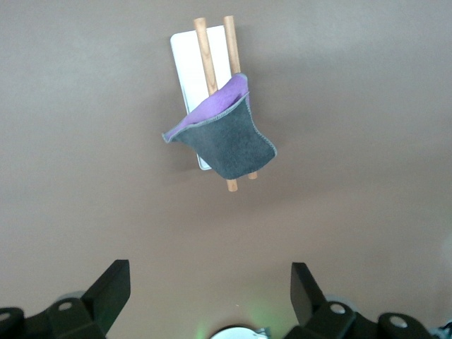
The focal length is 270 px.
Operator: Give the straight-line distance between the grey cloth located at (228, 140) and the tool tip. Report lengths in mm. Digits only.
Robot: 248
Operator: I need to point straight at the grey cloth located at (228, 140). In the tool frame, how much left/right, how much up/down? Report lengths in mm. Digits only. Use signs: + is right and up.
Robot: [10, 87]
